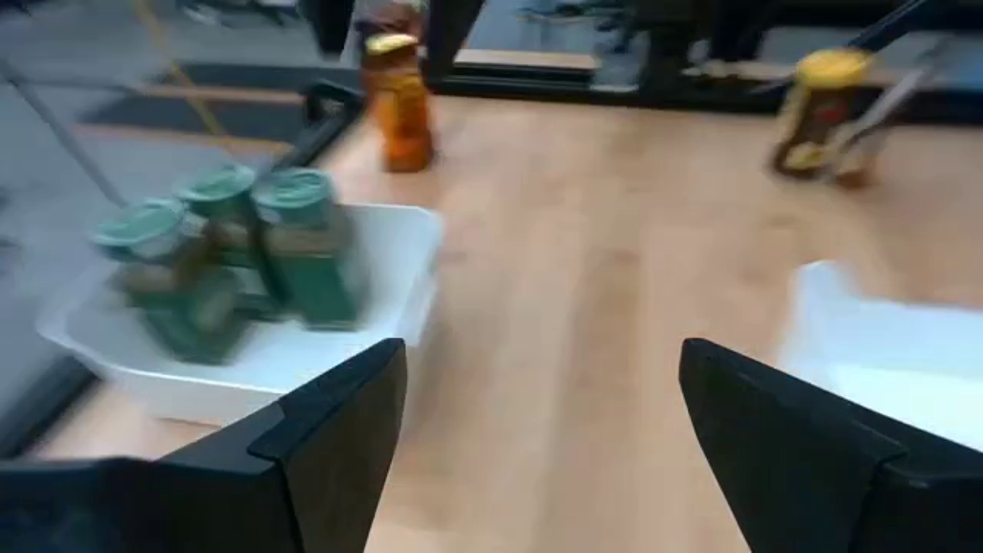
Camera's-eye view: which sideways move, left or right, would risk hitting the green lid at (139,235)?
left
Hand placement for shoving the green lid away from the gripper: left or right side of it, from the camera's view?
right
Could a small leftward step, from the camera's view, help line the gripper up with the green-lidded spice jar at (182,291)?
yes
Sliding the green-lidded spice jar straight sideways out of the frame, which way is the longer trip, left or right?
right
